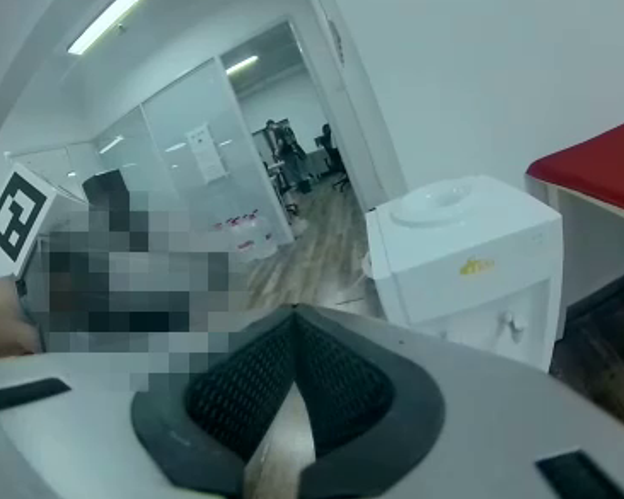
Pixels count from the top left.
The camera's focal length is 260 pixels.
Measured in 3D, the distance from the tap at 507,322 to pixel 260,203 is 2.64 metres.
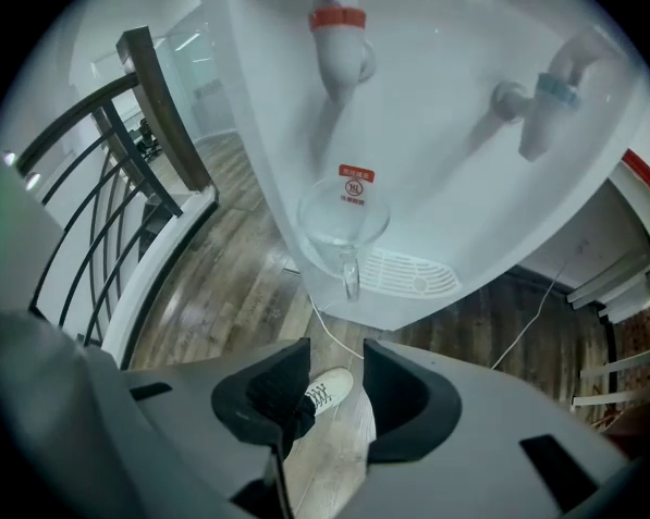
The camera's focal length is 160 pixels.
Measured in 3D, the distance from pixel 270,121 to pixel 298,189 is 0.07 metres.
